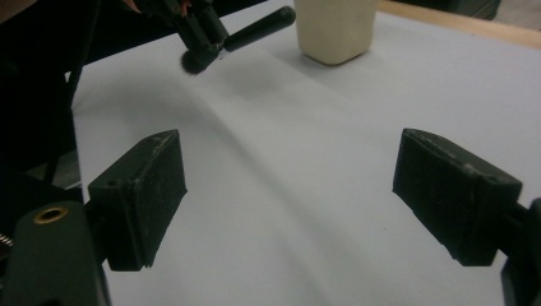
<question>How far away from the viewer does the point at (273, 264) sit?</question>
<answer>about 7.4 inches</answer>
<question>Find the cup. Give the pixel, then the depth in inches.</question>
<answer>(332, 29), 12.8 inches</answer>
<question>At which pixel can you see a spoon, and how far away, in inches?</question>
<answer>spoon not found</answer>
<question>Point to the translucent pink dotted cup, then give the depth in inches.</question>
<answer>not in this picture</answer>
